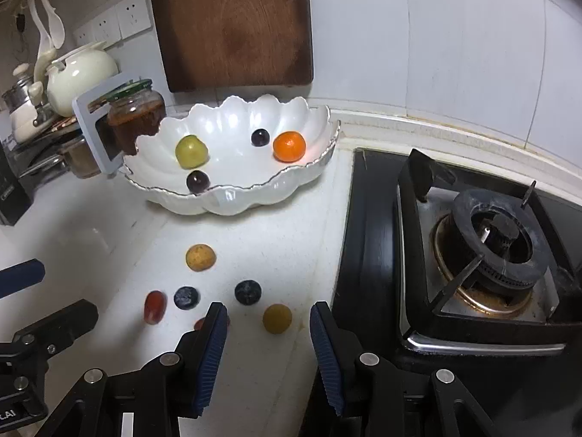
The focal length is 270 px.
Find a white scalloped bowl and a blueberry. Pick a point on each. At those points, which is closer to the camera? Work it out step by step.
White scalloped bowl: at (246, 177), depth ≈ 34.1 cm
Blueberry: at (248, 291), depth ≈ 21.4 cm
Comparison: 21.4 < 34.1
Closer: blueberry
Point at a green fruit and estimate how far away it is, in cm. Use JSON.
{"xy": [191, 152], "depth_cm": 34.8}
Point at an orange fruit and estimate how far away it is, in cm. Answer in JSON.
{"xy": [289, 144], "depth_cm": 33.0}
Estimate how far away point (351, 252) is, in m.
0.24
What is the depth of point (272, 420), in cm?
15.0
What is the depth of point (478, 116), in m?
0.30
